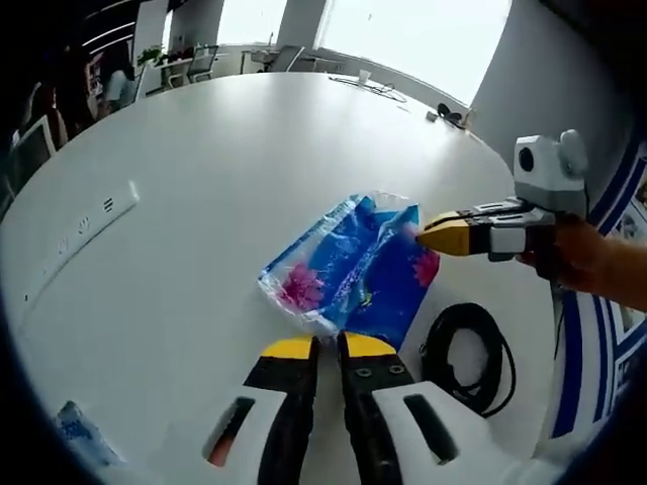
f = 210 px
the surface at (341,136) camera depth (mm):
335
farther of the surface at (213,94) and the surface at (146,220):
surface at (213,94)
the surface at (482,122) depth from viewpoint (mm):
1274
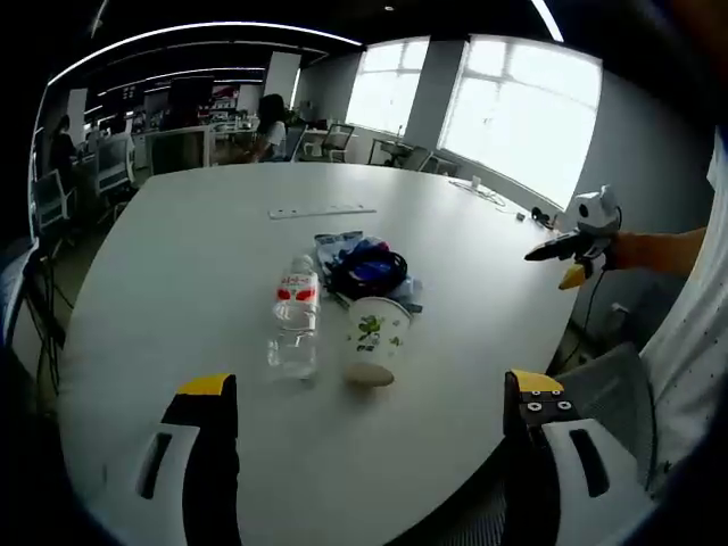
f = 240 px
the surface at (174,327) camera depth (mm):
228
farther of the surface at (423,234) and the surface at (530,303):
surface at (423,234)
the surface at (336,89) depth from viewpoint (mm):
4052
